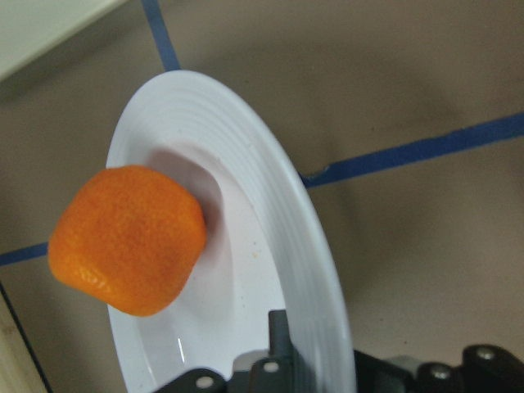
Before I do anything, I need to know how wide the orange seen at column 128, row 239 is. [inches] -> approx. 2.7 in
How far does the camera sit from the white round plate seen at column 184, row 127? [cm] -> approx. 16.7 cm
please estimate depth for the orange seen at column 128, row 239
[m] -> approx. 0.179 m
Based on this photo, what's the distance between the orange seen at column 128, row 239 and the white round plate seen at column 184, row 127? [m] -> approx. 0.060 m
